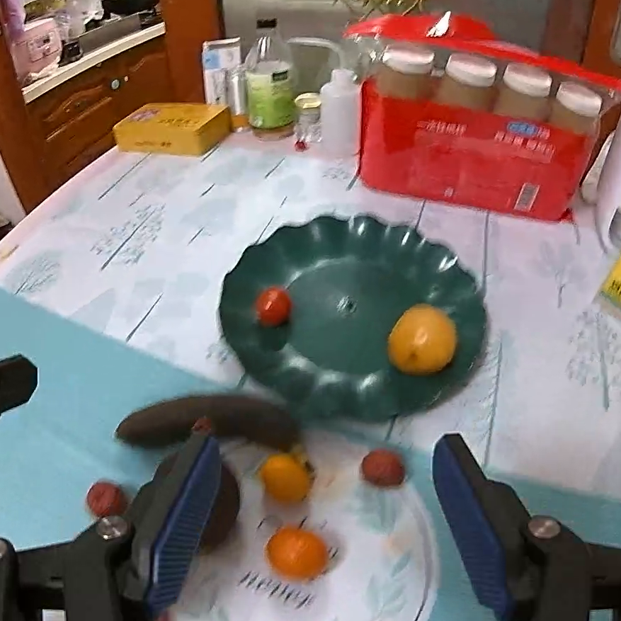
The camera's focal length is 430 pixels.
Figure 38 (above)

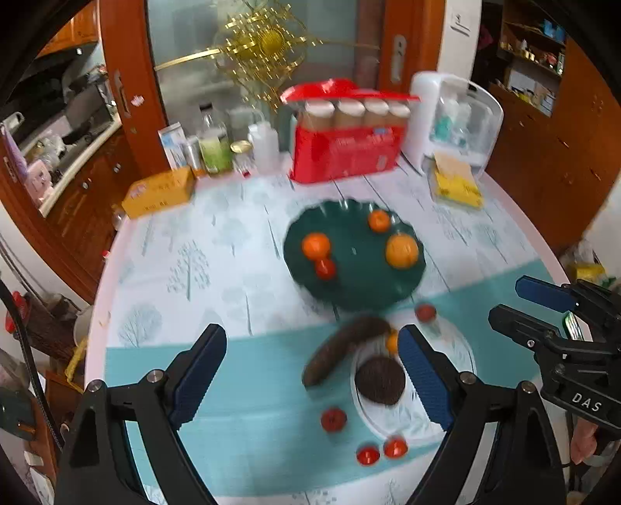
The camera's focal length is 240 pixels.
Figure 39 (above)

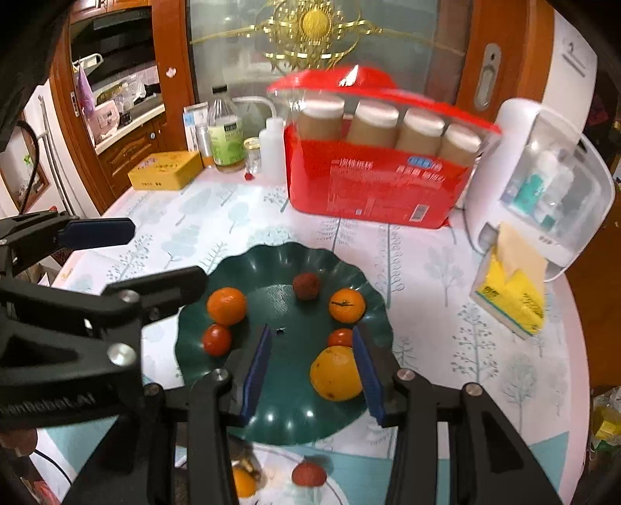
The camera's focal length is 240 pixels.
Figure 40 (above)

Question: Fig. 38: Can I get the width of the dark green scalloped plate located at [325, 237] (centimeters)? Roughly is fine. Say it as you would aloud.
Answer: Twenty-four centimetres.

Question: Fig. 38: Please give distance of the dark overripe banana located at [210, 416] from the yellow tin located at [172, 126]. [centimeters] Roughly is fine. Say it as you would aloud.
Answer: Fifty centimetres.

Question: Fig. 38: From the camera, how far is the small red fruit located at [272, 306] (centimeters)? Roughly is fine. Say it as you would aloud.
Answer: Thirty-seven centimetres.

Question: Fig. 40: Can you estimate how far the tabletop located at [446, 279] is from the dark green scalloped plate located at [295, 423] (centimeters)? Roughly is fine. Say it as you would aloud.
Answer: Twenty-nine centimetres.

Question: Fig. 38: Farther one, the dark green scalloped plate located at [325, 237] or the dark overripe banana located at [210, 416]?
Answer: The dark green scalloped plate.

